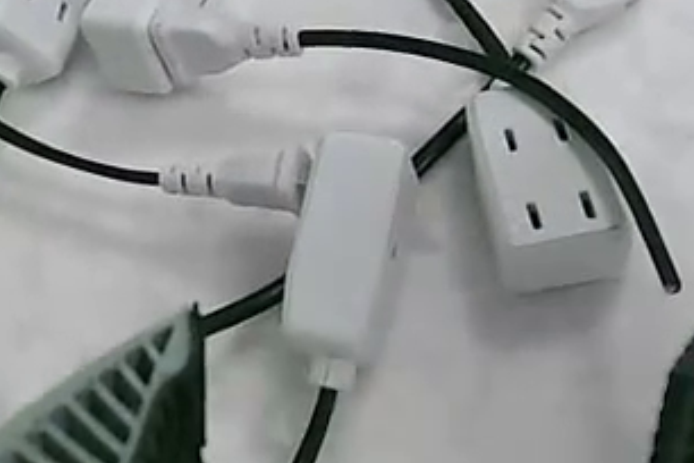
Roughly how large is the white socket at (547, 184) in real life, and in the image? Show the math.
Actual size: about 4.4 cm
Edges: (529, 103), (571, 284)
Size in the image = sqrt((571 - 529)^2 + (284 - 103)^2) = 186 px
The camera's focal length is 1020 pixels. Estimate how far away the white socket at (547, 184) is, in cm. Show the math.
Distance = focal length * actual size / size in the image = 1020 * 4.4 / 186 = 24.1 cm
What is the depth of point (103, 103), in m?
0.298
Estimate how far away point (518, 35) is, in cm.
28.0
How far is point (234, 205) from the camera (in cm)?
26.9
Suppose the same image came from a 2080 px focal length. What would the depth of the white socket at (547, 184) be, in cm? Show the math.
Distance = focal length * actual size / size in the image = 2080 * 4.4 / 186 = 49.2 cm
